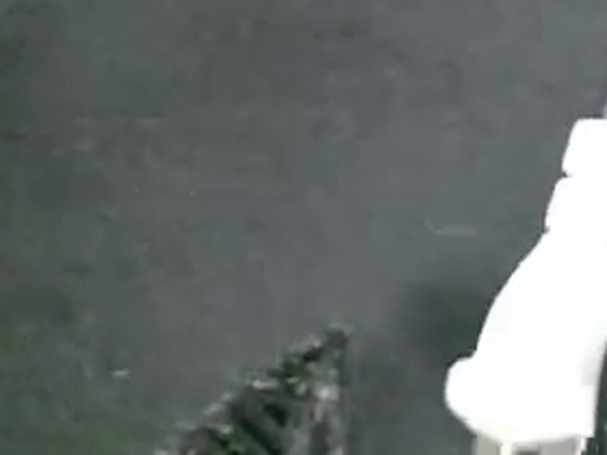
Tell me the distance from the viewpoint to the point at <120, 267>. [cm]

Roughly 13.3 cm

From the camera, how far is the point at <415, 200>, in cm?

Roughly 12.3 cm

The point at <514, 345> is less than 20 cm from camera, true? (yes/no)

Yes

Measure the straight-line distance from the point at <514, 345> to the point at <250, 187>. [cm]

Roughly 3.9 cm

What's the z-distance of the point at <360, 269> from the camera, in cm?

Roughly 12.8 cm

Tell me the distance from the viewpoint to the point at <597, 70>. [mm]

Roughly 114 mm

